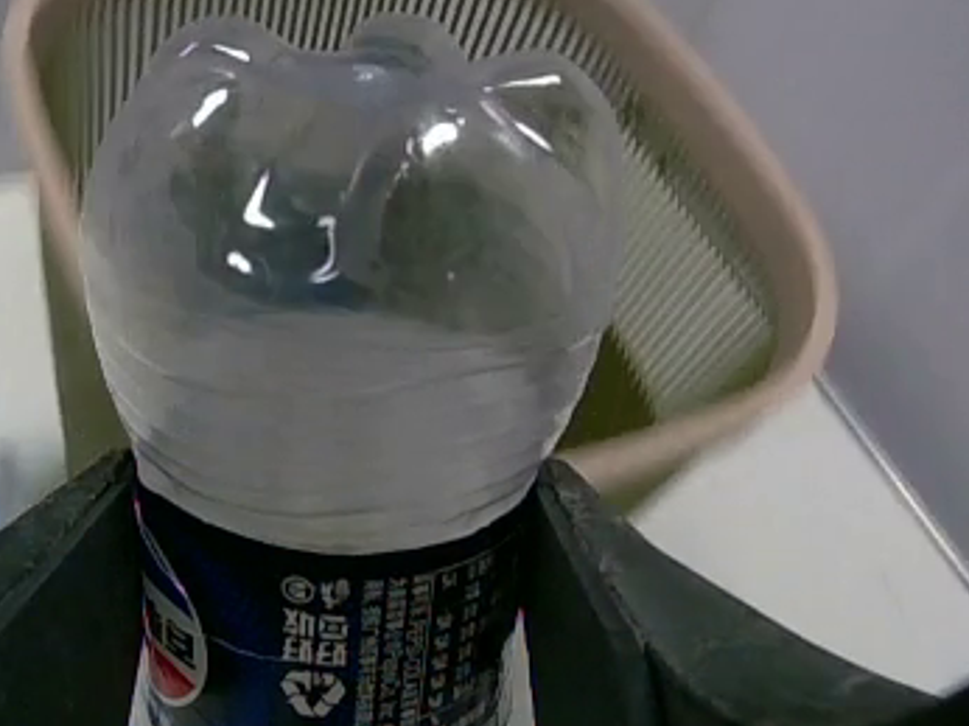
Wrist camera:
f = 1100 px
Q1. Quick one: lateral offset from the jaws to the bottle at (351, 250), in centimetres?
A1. Right by 0.3 centimetres

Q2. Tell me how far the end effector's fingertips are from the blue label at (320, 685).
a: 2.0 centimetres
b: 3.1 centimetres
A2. b

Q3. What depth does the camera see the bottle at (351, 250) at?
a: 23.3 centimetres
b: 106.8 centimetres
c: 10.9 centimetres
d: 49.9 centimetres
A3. c

